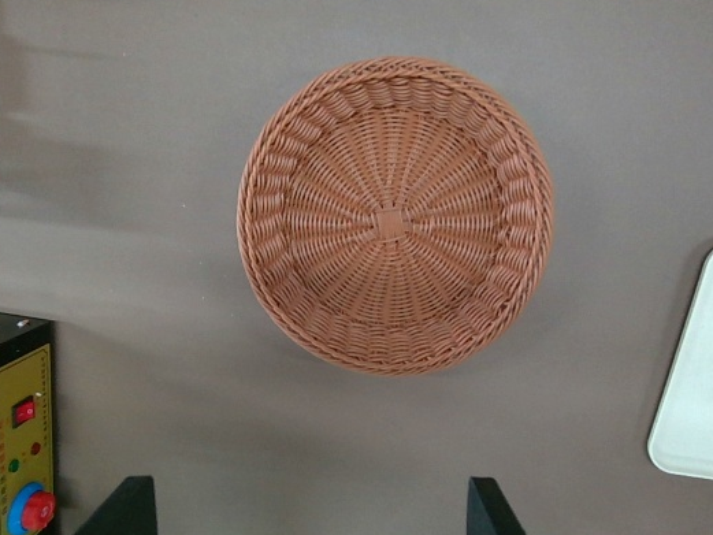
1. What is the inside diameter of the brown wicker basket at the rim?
10.8 inches
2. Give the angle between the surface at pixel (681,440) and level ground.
0°
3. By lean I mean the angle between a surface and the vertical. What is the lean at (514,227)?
32°
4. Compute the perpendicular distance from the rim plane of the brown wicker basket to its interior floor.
1.9 inches
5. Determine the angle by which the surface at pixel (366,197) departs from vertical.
87°
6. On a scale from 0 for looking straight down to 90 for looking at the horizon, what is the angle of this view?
10°
